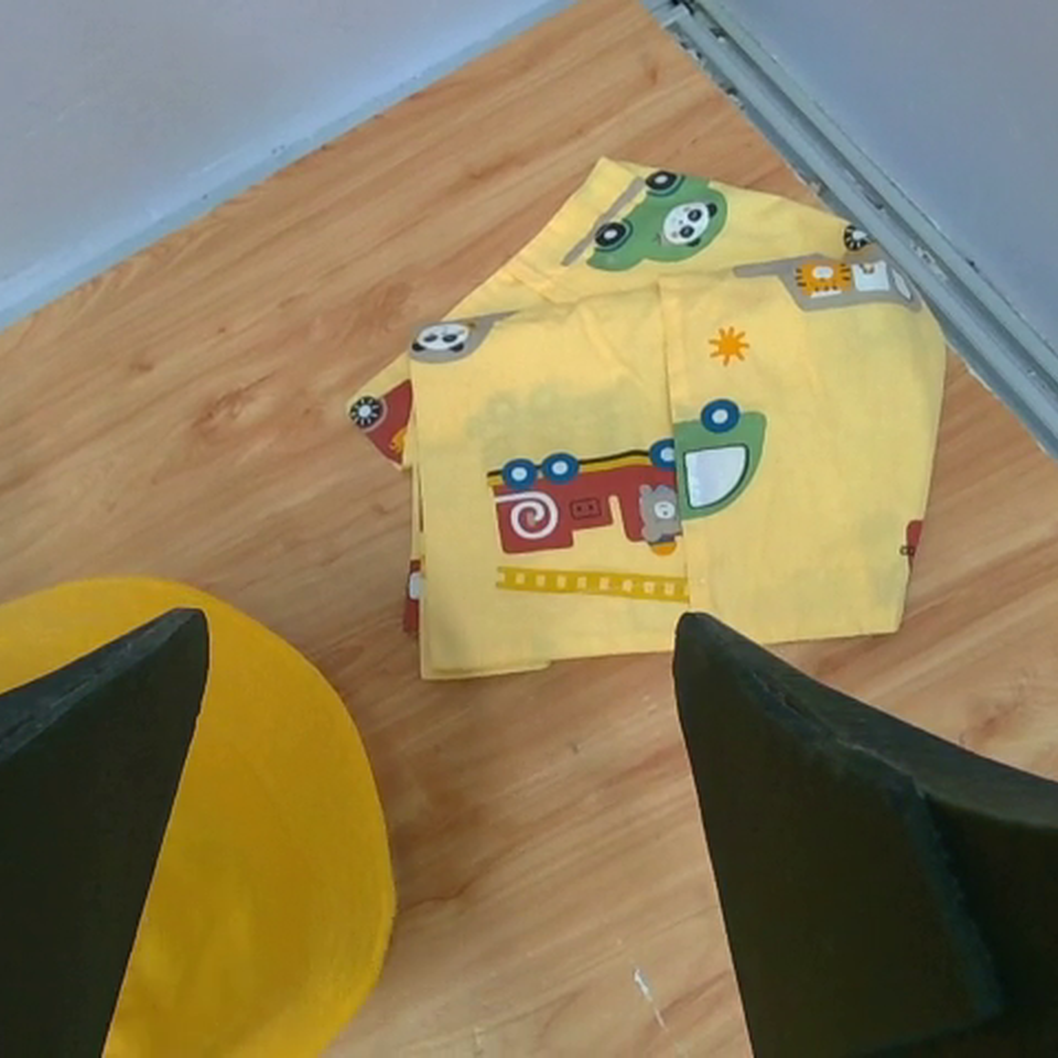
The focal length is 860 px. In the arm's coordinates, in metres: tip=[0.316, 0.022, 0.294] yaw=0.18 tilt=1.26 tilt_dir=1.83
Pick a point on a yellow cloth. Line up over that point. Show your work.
Yellow cloth: at (267, 915)
Where the gripper would land: (597, 781)
Offset right in the picture: about -0.080 m
Offset up in the picture: about -0.050 m
Picture right, in the arm's axes = (cos(yaw), sin(yaw)) = (cos(0.18), sin(0.18)) = (0.984, 0.179)
Picture up, in the arm's axes = (-sin(yaw), cos(yaw)) = (-0.179, 0.984)
Move = offset right * picture right + offset up * picture up = -0.080 * (0.984, 0.179) + (-0.050) * (-0.179, 0.984) = (-0.070, -0.064) m
New position = tip + move = (0.316, 0.022) + (-0.070, -0.064) = (0.246, -0.042) m
Length of the move = sqrt((-0.070)^2 + (-0.064)^2) = 0.095 m
Lined up to begin with (within 0.02 m)? 0.095 >= 0.02, so no
